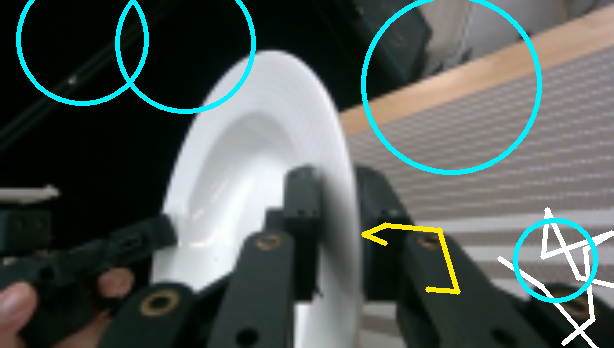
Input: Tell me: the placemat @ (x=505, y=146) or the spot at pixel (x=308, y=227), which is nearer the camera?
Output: The spot at pixel (x=308, y=227).
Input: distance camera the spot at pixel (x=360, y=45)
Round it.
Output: Approximately 135 cm.
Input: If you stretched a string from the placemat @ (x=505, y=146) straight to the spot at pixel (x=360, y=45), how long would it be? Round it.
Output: Approximately 122 cm.
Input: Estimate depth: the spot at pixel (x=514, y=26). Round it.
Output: Approximately 136 cm.
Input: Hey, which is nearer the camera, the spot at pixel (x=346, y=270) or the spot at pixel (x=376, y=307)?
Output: The spot at pixel (x=346, y=270).
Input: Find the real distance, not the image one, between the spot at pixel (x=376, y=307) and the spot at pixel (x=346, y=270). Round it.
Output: Approximately 18 cm.
